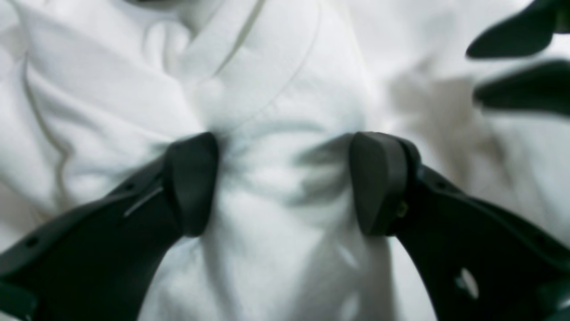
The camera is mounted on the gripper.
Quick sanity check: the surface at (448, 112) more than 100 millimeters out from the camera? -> yes
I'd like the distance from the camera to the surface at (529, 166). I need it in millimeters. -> around 150 millimeters
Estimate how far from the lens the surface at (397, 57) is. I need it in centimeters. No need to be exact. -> around 15 centimeters
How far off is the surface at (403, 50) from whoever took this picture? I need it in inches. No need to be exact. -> around 6 inches
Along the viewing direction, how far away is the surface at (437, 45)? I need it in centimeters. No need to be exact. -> around 15 centimeters
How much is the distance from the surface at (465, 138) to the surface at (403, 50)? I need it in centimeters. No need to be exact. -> around 7 centimeters
